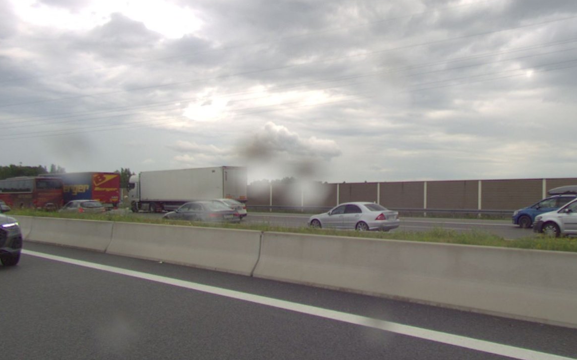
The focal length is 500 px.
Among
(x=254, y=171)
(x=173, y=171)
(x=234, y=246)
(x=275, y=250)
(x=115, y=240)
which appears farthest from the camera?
(x=173, y=171)

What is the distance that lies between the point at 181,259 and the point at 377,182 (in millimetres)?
35916

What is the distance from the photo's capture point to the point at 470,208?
38325 millimetres

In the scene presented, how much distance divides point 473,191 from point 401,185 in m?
6.89

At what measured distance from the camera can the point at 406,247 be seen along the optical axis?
22.3 feet

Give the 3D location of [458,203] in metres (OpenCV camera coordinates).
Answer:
(13.73, 1.90, 39.08)

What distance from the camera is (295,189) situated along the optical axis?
53137 mm

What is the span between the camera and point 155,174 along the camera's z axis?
49239 mm

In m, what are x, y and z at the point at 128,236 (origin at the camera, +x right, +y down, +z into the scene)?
(-3.89, 1.36, 12.77)

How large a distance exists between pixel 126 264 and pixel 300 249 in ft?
17.8

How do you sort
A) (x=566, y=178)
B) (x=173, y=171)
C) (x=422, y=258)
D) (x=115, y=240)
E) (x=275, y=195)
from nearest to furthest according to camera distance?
1. (x=422, y=258)
2. (x=115, y=240)
3. (x=566, y=178)
4. (x=173, y=171)
5. (x=275, y=195)

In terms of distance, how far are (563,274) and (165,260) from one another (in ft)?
26.8

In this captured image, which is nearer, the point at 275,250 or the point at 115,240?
the point at 275,250

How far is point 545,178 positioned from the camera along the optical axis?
112 feet

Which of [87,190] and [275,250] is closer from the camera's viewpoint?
[275,250]

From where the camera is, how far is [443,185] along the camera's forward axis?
40.3m

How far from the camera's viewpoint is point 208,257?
1010cm

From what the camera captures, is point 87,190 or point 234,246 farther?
point 87,190

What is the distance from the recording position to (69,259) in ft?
41.3

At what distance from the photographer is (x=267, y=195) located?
56471 millimetres

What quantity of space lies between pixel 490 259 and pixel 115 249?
32.2 ft

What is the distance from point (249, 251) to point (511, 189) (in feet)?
105

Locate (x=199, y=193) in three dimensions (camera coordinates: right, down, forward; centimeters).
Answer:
(-749, 118, 4374)
